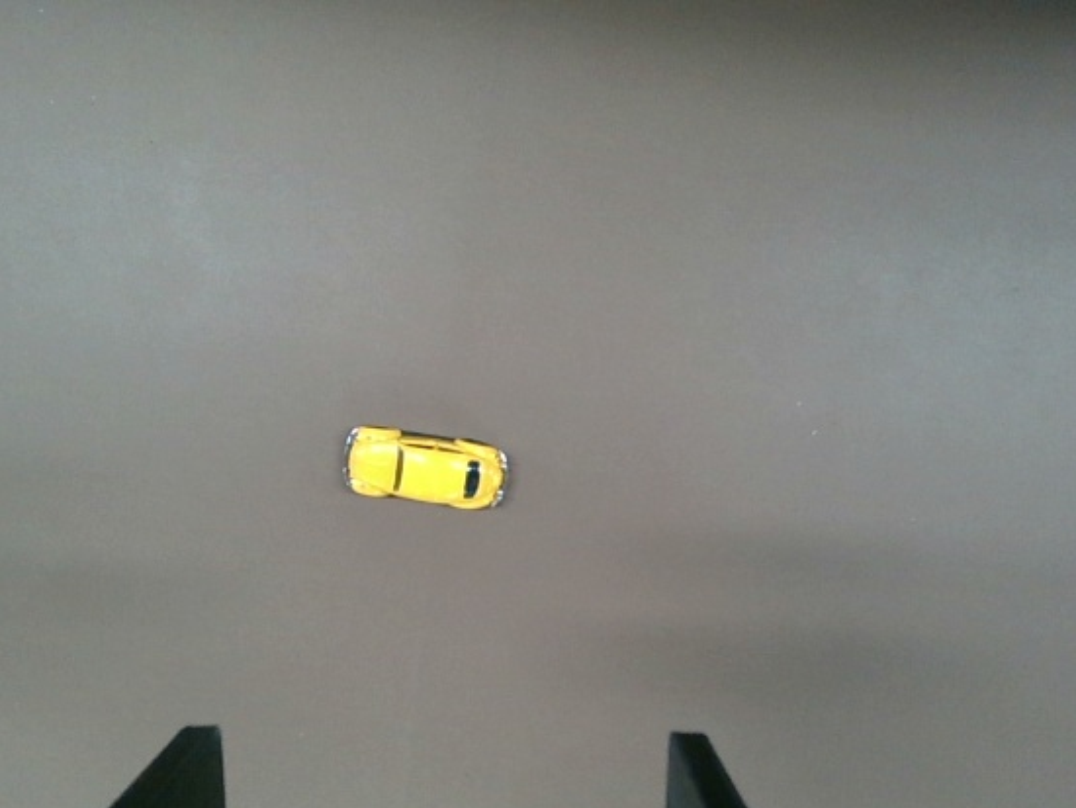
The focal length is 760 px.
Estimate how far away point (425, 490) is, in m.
0.506
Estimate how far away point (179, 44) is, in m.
0.498
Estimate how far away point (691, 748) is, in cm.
13.7
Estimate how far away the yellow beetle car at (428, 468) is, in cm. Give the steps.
Actual size ≈ 11.0 cm
Opposite edges: (345, 457), (506, 479)
Apparent size = sqrt((506 - 345)^2 + (479 - 457)^2) = 162 px
Distance from the camera = focal length * actual size / apparent size = 760 * 11.0 / 162 = 51.6 cm
